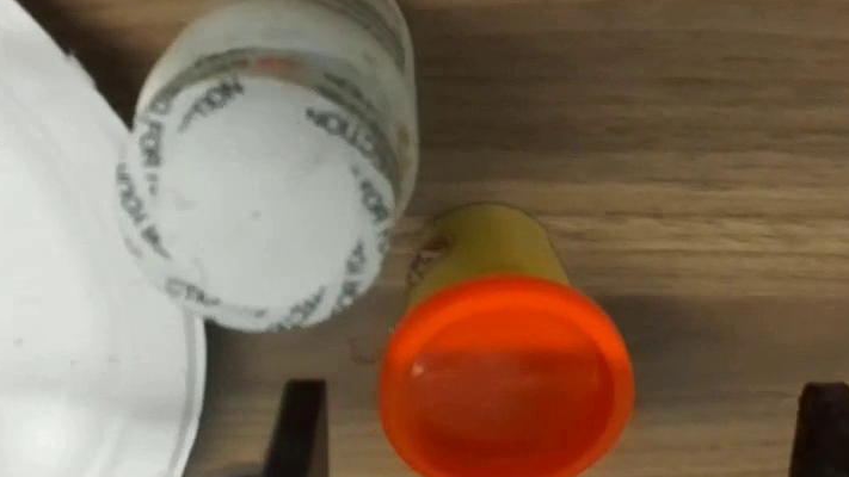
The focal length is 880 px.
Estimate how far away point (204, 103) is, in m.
0.116
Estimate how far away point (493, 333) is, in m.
0.170
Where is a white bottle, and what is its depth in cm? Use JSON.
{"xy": [265, 177], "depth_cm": 12.0}
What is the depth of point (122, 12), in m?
0.191
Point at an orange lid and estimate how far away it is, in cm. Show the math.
Pixel: (509, 371)
Endpoints: (380, 385), (633, 385)
Apparent size = 633 - 380 = 253 px
Physical size ~ 5.0 cm
Distance from the camera = focal length * physical size / apparent size = 880 * 5.0 / 253 = 17.4 cm
